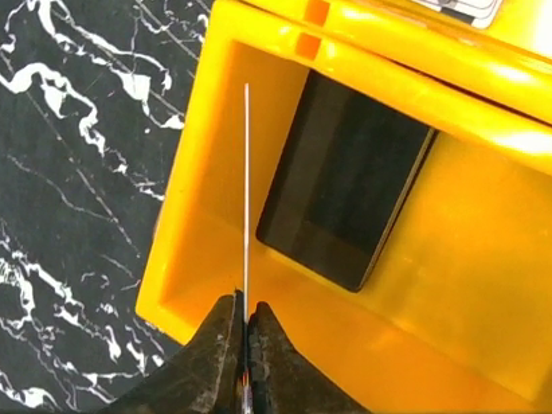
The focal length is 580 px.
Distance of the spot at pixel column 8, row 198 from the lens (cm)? approximately 36.5 cm
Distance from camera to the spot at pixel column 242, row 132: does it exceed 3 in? yes
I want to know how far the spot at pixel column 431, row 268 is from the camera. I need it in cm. approximately 24.2 cm
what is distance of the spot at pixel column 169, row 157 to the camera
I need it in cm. approximately 29.7 cm
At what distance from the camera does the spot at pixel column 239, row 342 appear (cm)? approximately 11.9 cm
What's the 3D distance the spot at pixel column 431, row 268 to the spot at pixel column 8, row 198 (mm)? approximately 267 mm
